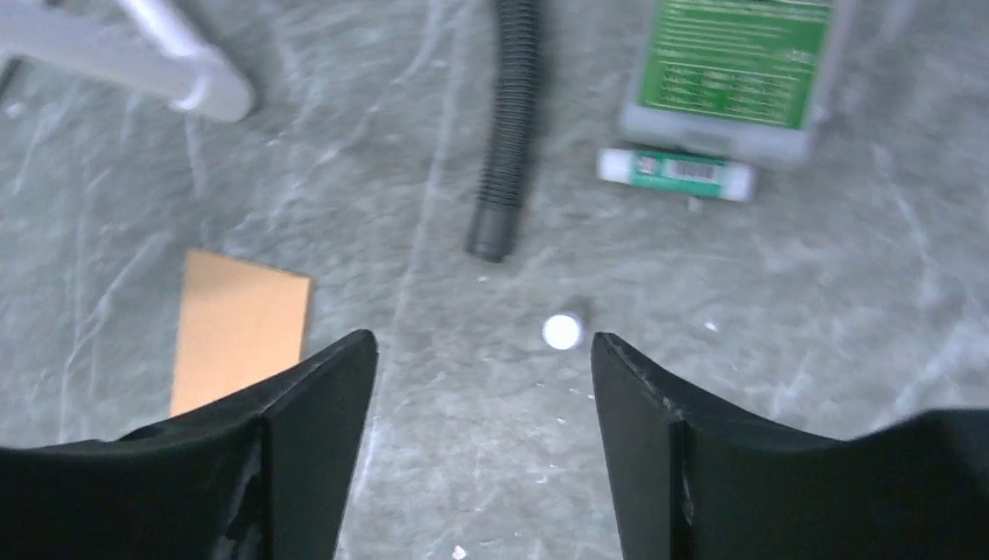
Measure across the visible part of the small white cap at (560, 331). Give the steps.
Actual span ≈ 2.2 cm
Edge pixels: (542, 331), (582, 331)
Span in the image = 582 - 542 = 40 px
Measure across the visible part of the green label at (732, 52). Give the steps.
Actual span ≈ 7.2 cm
Edge pixels: (652, 40), (816, 65)
Span in the image = √((816 - 652)² + (65 - 40)²) = 166 px
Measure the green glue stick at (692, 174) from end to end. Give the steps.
Actual span ≈ 7.9 cm
Edge pixels: (597, 162), (753, 183)
Span in the image = √((753 - 597)² + (183 - 162)²) = 157 px
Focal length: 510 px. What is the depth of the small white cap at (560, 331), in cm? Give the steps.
Depth = focal length × actual span / span in the image = 510 × 2.2 / 40 = 28.1 cm
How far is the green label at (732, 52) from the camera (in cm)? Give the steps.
Depth = focal length × actual span / span in the image = 510 × 7.2 / 166 = 22.1 cm
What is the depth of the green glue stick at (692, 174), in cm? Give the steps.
Depth = focal length × actual span / span in the image = 510 × 7.9 / 157 = 25.7 cm
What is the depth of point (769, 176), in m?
0.268
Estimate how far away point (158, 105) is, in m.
0.377
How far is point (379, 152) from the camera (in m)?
0.329
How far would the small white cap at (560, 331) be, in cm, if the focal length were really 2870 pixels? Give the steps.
Depth = focal length × actual span / span in the image = 2870 × 2.2 / 40 = 157.9 cm
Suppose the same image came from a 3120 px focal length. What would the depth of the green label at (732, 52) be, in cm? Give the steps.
Depth = focal length × actual span / span in the image = 3120 × 7.2 / 166 = 135.3 cm
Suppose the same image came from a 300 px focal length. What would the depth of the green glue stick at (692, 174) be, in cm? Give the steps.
Depth = focal length × actual span / span in the image = 300 × 7.9 / 157 = 15.1 cm
